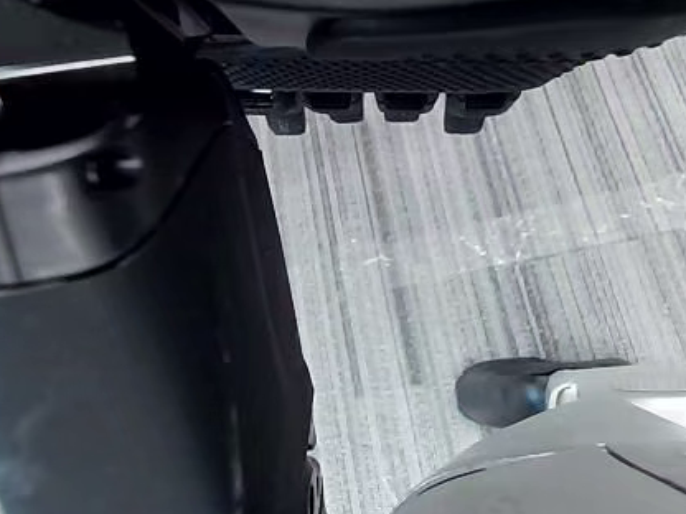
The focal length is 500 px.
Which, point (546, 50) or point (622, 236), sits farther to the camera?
point (622, 236)

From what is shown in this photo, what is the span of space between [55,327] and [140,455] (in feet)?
0.052

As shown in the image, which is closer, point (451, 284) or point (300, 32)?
point (300, 32)

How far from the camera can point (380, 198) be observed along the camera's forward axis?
644 mm

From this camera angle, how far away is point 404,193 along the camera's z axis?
0.638 m

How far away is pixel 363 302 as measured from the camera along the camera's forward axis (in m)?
0.626

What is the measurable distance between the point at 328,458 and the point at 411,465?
0.095 metres

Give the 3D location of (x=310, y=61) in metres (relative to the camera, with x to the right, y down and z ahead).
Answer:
(-0.005, -0.028, 0.069)

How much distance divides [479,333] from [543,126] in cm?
26.9

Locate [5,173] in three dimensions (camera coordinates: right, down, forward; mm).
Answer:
(-29, -7, 41)

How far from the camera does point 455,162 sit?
631 mm

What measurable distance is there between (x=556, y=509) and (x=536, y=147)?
0.596 metres

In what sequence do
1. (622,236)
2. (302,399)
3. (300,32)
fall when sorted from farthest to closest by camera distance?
(622,236) → (302,399) → (300,32)

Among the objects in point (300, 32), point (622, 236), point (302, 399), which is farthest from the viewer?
point (622, 236)

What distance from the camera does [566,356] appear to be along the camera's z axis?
1.880ft

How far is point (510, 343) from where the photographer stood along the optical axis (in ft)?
1.923

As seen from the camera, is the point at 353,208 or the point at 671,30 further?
the point at 353,208

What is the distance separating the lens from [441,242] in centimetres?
61.9

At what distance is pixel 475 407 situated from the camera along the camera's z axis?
1.877 feet

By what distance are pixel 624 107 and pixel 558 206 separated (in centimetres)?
14.7

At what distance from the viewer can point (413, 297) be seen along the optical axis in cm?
61.6

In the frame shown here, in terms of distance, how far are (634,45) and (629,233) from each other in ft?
1.933

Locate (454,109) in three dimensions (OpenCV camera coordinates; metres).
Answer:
(0.024, -0.032, 0.108)
